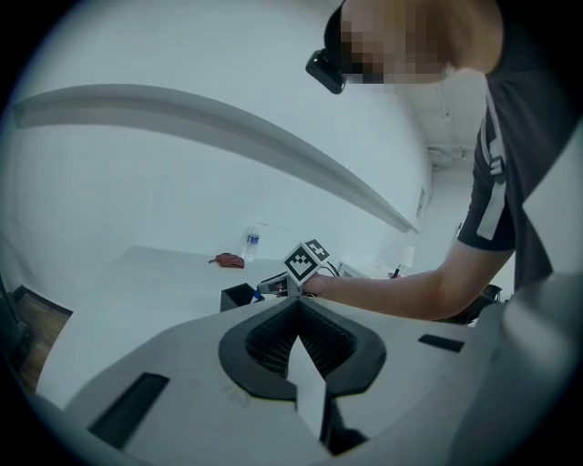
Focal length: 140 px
the spot at pixel 275,289-to-pen holder at 239,297 depth gap	0.060 metres.
depth to the spot at pixel 230,242	0.739 metres.
the spot at pixel 179,252 depth from viewpoint	0.592 metres.
depth reading for the spot at pixel 225,303	0.338 metres.
